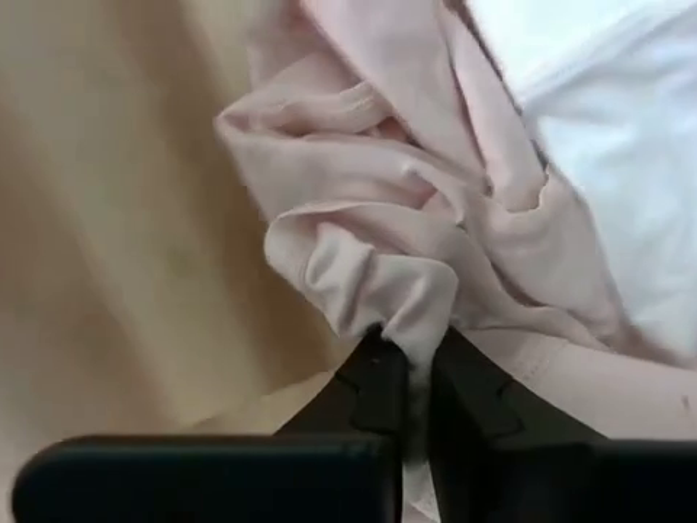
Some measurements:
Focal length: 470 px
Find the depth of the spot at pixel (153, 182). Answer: 11.1 cm
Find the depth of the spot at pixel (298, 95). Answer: 10.9 cm
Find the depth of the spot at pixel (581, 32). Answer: 11.1 cm
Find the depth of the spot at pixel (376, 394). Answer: 6.8 cm
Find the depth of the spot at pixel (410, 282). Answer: 9.5 cm
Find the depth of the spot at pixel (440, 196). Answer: 10.9 cm
